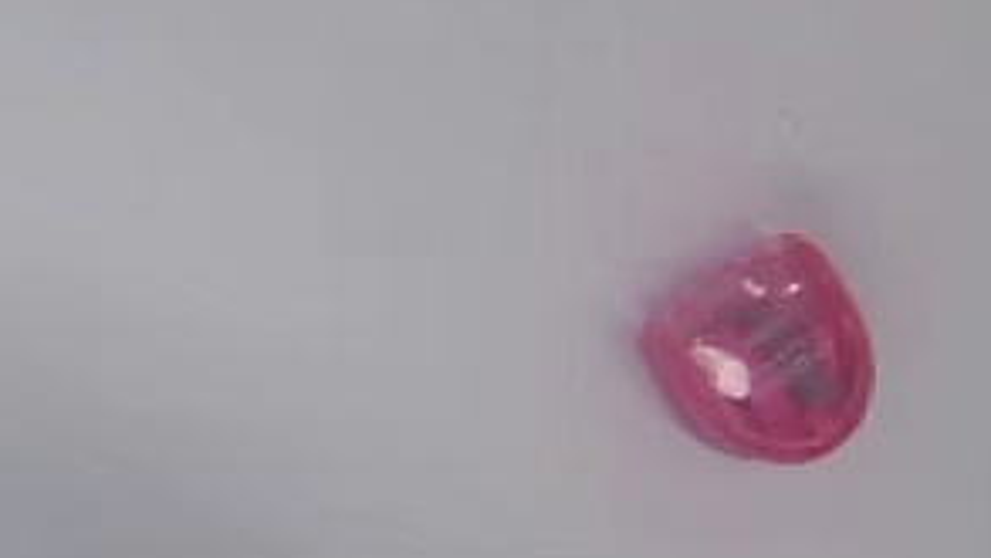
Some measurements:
<question>I'm curious how wide the pink sharpener is.
Options: 6.7 cm | 3.9 cm</question>
<answer>3.9 cm</answer>
<question>The pink sharpener — depth?
Options: 14.4 cm | 67.8 cm | 31.2 cm | 6.6 cm</question>
<answer>31.2 cm</answer>
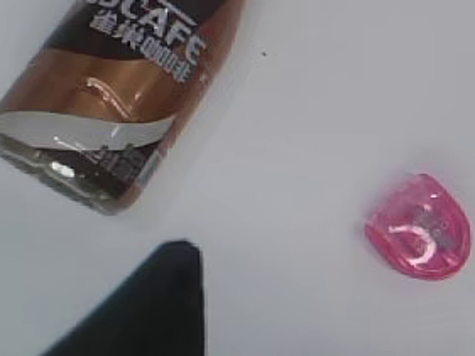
<question>The pink sharpener — depth?
Options: 23.4 cm | 49.8 cm | 34.1 cm | 72.7 cm</question>
<answer>34.1 cm</answer>
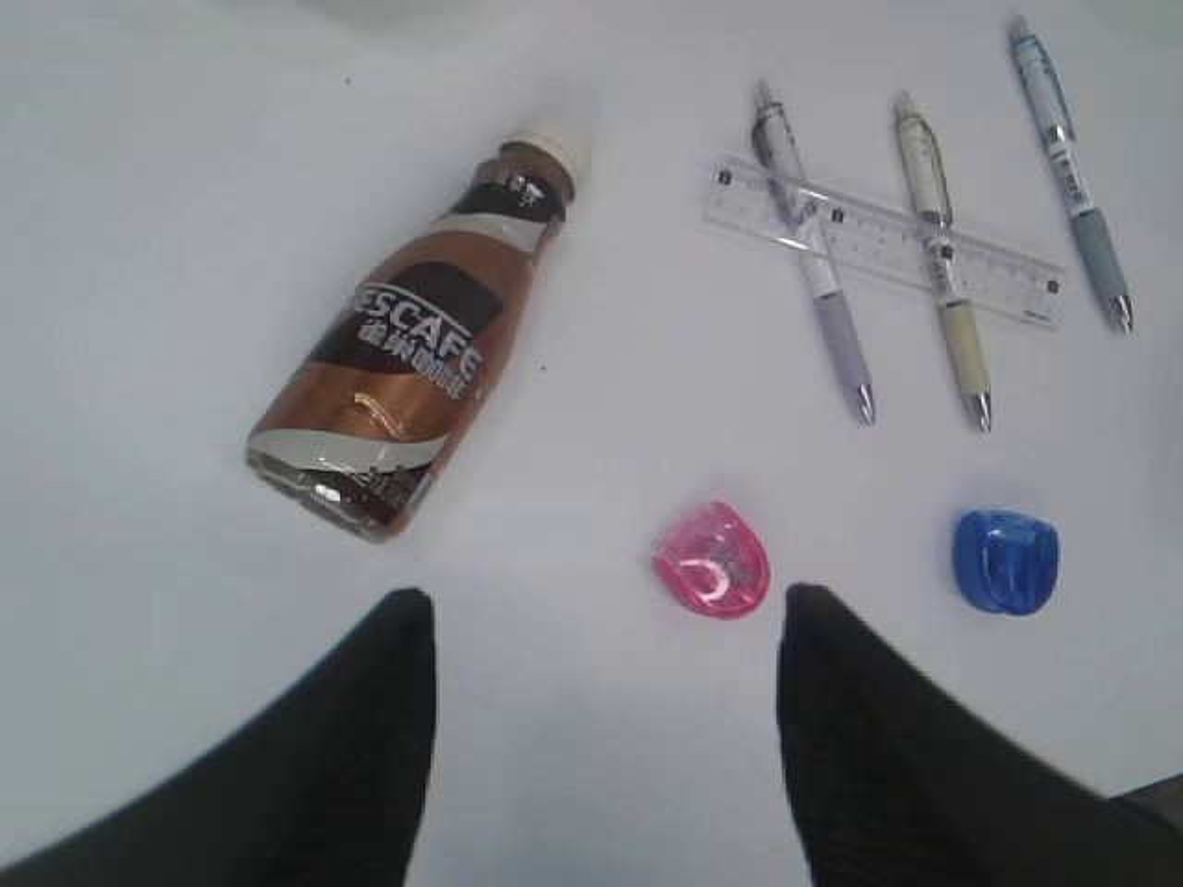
<question>The pink pencil sharpener — depth?
Options: 13.9 cm | 33.9 cm | 52.9 cm | 21.7 cm</question>
<answer>33.9 cm</answer>
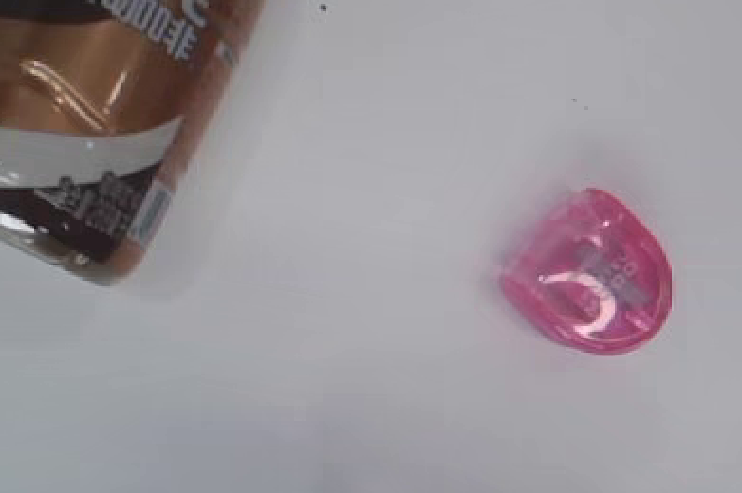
<question>The pink pencil sharpener — depth?
Options: 24.3 cm | 34.4 cm</question>
<answer>24.3 cm</answer>
